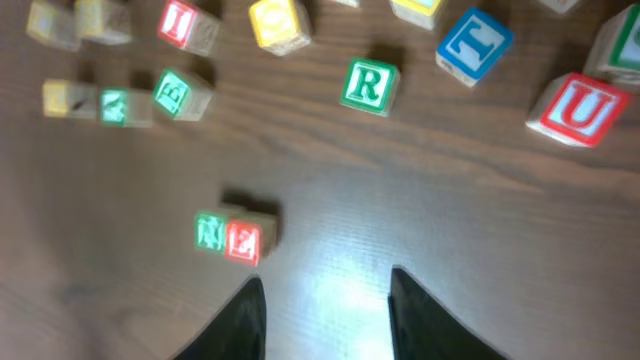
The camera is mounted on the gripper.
Query: If the light-wood cube at column 103, row 14 had been mistakenly moved to exactly where the green-lettered cube at column 372, row 80 is, which way would it need to go back in the image, left or right? Answer in JSON.
Result: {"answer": "left"}
Query: A list of the two items meant to run from left to right was accidentally written right to left. Which item heads that mistaken list, the green-lettered cube at column 372, row 80 or the light-wood cube at column 103, row 14? Answer in JSON.
Result: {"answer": "the green-lettered cube"}
